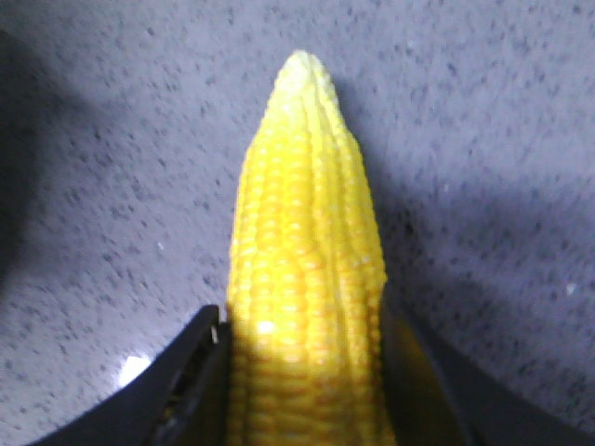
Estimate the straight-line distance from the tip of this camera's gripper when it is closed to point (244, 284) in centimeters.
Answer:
2.3

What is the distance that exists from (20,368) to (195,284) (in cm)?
7.5

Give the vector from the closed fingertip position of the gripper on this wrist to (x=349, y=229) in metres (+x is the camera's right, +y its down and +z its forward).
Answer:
(0.011, -0.028, 0.000)

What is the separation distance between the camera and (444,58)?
17.8 centimetres

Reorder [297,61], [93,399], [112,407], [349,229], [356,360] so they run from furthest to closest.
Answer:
[93,399] > [297,61] > [349,229] > [356,360] > [112,407]

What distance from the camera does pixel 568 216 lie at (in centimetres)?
15.7

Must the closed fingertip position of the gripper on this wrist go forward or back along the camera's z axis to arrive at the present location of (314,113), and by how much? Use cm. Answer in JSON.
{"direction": "forward", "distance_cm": 1.9}

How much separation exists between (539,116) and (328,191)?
97mm

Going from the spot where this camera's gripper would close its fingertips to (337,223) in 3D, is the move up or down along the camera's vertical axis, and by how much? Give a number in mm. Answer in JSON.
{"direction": "up", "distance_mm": 29}

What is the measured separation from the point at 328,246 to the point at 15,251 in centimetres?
14.6

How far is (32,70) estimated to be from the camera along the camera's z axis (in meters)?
0.21

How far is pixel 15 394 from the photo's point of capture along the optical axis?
0.571 feet

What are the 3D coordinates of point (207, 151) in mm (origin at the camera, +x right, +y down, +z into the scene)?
(-35, -24, 185)

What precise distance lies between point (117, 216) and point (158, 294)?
1.44 inches

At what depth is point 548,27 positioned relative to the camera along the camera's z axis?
0.571 feet

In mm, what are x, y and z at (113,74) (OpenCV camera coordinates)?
(-79, -60, 201)

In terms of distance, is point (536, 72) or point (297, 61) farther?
point (536, 72)

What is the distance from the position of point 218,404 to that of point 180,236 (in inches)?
4.47

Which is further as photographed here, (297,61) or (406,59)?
(406,59)

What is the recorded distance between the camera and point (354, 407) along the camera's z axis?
92mm

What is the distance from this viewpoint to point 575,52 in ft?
0.56

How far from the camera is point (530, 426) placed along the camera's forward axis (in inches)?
2.49

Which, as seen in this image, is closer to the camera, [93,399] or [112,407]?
[112,407]

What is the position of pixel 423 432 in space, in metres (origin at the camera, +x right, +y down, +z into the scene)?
(0.018, 0.030, 0.063)

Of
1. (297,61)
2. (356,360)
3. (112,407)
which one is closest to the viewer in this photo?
(112,407)

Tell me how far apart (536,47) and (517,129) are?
34 millimetres

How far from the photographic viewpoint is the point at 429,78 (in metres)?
0.18
